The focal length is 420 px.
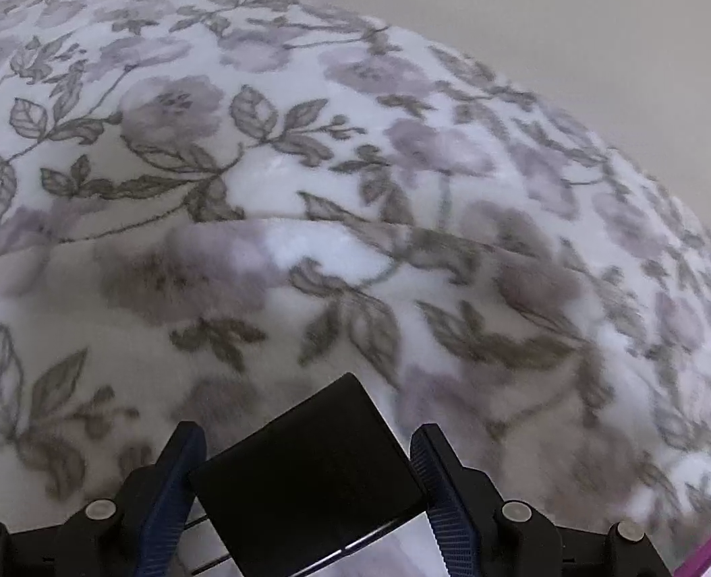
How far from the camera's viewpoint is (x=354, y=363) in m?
0.16

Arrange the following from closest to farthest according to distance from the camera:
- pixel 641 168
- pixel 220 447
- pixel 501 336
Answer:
pixel 220 447 → pixel 501 336 → pixel 641 168

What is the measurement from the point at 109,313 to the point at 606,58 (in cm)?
39.6

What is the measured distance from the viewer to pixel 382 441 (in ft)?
0.31

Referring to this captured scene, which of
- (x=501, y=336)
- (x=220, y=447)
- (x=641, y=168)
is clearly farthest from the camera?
(x=641, y=168)

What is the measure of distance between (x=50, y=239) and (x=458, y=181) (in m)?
0.21

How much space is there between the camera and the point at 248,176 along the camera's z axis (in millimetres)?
191

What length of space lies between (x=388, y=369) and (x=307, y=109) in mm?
153

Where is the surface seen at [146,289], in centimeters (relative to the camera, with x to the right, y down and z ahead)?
(-8.4, -0.1, 15.2)

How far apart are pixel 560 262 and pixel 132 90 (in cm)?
26.9

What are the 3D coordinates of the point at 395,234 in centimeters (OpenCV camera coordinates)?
(1.8, -2.4, 18.3)

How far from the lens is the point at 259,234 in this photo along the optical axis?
16.6 cm

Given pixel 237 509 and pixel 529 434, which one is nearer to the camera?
pixel 237 509

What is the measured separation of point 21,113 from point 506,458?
0.33 metres

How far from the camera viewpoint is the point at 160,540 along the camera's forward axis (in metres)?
0.07

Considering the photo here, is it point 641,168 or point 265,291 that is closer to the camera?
point 265,291

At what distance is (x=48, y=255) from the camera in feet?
0.45

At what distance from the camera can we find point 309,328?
16.3cm

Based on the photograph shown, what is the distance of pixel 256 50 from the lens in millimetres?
244

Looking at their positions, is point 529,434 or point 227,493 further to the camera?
point 529,434

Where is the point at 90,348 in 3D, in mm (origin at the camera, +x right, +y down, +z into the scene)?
(-102, 22, 136)

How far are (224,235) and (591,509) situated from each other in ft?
0.69

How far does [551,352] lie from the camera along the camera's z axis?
186 millimetres
